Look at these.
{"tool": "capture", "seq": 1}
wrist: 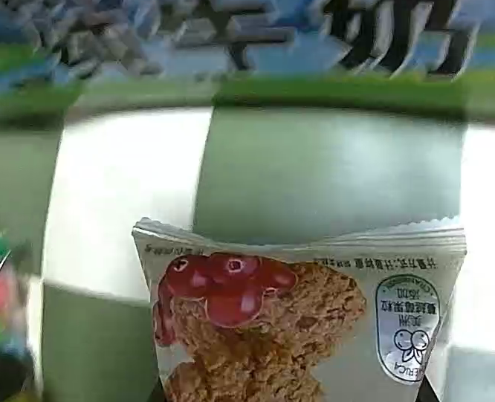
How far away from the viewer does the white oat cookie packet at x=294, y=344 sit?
92mm.
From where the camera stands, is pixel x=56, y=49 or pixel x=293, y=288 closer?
Pixel x=293, y=288.
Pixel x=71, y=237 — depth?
161mm.
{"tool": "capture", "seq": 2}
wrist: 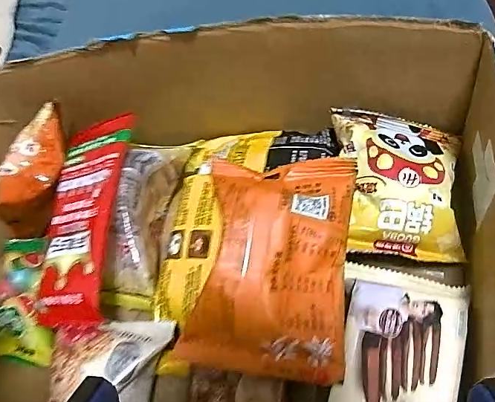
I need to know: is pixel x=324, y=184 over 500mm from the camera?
No.
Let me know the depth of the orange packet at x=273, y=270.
208mm.
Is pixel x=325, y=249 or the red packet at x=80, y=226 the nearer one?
Pixel x=325, y=249.
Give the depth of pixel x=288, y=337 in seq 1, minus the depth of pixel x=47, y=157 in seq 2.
-205mm.
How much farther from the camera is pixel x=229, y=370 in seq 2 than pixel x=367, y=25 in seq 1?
107mm.
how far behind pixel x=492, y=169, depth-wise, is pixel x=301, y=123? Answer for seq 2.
88mm.
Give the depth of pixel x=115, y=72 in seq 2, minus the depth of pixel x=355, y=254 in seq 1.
189mm.
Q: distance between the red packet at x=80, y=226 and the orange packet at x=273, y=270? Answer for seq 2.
129mm.
